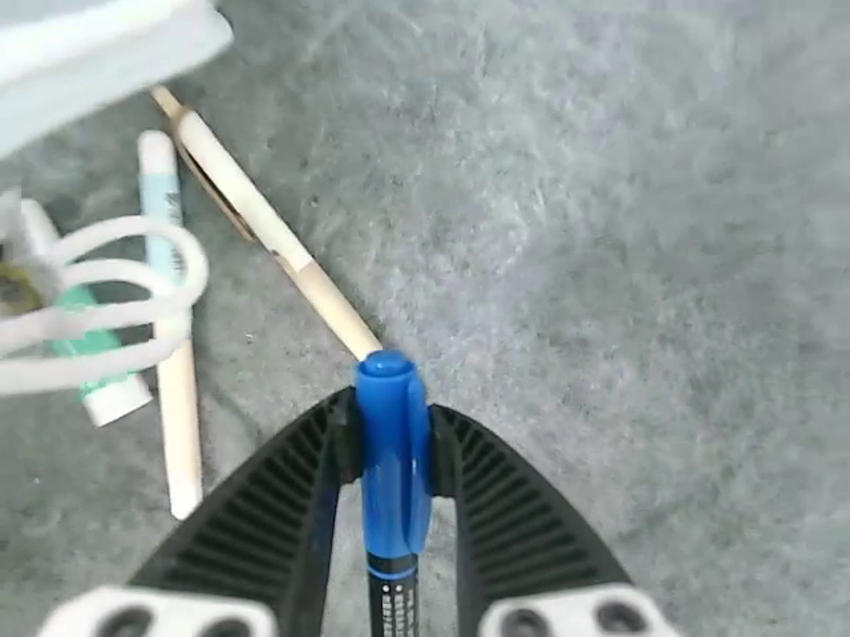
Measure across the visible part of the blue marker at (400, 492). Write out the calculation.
Real size ≈ 1.4 cm
Endpoints: (363, 495), (430, 491)
Apparent size = √((430 - 363)² + (495 - 491)²) = 67 px
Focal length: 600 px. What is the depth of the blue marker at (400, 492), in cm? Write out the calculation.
Distance = focal length · real size / apparent size = 600 · 1.4 / 67 = 12.5 cm
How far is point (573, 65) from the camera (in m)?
0.23
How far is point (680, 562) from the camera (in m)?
0.25
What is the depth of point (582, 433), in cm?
24.6
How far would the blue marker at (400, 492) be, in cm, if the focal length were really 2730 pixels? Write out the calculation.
Distance = focal length · real size / apparent size = 2730 · 1.4 / 67 = 57.0 cm
